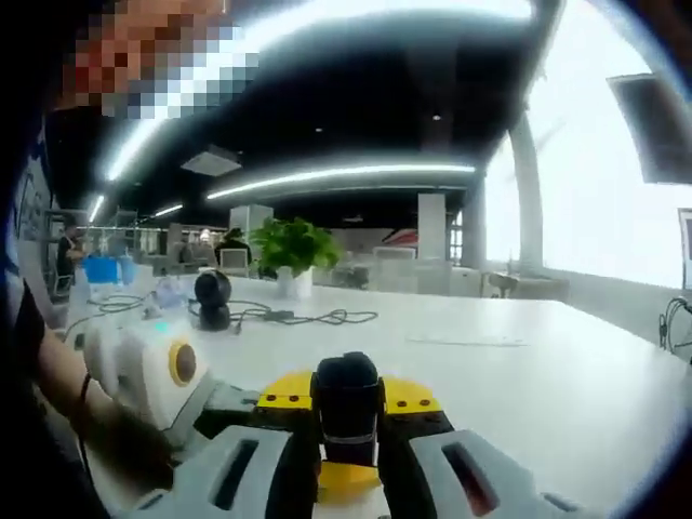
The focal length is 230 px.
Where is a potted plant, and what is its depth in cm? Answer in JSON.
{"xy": [292, 251], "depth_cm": 81.8}
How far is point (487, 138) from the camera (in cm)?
256.9
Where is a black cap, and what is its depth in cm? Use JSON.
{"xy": [346, 394], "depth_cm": 9.0}
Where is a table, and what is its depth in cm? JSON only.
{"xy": [520, 368], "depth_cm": 30.2}
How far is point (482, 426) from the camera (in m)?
0.19
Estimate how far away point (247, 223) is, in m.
4.35
